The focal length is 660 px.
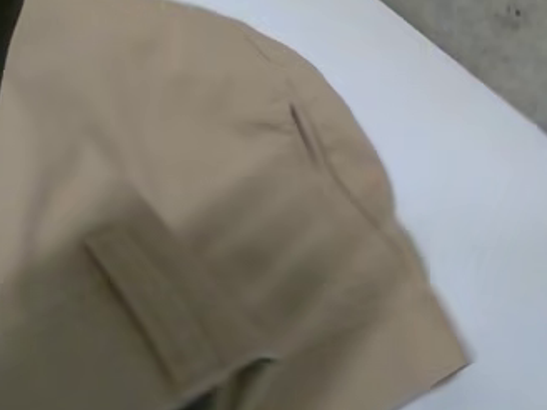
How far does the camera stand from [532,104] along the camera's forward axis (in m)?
0.639

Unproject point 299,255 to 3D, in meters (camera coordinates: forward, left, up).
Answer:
(0.328, -0.013, -0.024)

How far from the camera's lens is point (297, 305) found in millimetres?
310

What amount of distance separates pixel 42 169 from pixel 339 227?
149mm

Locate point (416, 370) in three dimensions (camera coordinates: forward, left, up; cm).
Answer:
(30.5, -6.6, -7.6)

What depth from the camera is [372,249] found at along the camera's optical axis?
0.348 meters

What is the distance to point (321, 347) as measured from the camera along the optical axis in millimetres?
299

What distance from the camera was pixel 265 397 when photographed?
273 millimetres

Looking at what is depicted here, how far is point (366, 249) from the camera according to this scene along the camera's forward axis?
1.134 feet

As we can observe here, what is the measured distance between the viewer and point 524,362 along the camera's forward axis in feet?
1.204

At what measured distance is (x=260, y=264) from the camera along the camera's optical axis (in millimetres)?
318

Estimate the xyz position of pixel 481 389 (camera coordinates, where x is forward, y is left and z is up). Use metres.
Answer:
(0.337, -0.106, -0.094)

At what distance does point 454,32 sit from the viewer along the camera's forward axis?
0.655m
